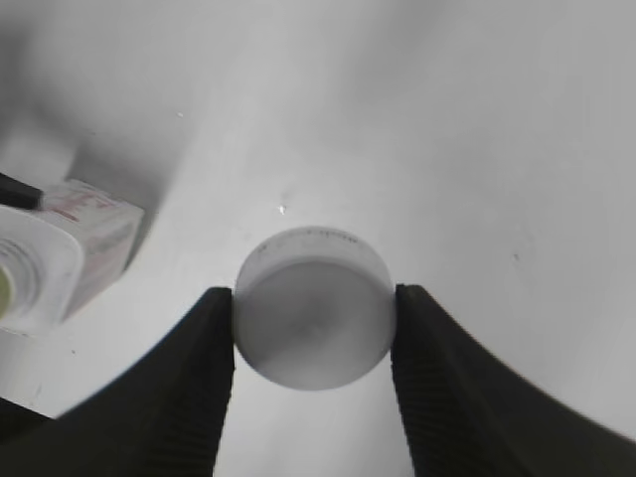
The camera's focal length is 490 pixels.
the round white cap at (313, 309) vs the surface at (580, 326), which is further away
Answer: surface at (580, 326)
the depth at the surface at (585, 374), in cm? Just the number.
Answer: 33.8
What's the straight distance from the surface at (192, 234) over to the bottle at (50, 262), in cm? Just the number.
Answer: 11.2
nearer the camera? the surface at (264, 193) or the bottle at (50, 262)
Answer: bottle at (50, 262)
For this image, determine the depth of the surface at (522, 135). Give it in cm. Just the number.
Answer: 31.1
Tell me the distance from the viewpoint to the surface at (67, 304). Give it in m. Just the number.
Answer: 0.230
